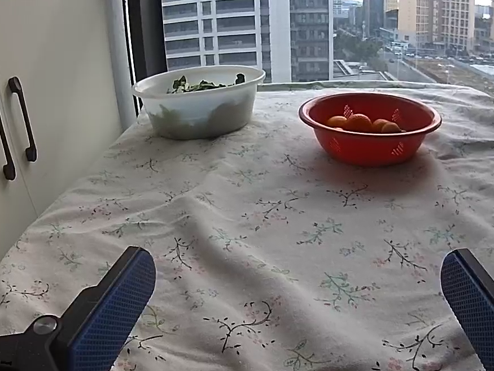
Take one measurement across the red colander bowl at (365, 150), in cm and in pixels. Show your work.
Physical size ≈ 15.6 cm
Edges: (313, 129), (436, 129)
Size in pixels = 436 - 313 = 123 px
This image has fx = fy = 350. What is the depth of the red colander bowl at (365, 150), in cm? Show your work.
Depth = focal length · physical size / size in pixels = 350 · 15.6 / 123 = 44.4 cm
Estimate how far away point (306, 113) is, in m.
0.48
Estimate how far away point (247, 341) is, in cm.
21.4
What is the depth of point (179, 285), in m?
0.26
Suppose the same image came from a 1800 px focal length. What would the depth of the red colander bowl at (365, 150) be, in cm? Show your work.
Depth = focal length · physical size / size in pixels = 1800 · 15.6 / 123 = 228.3 cm
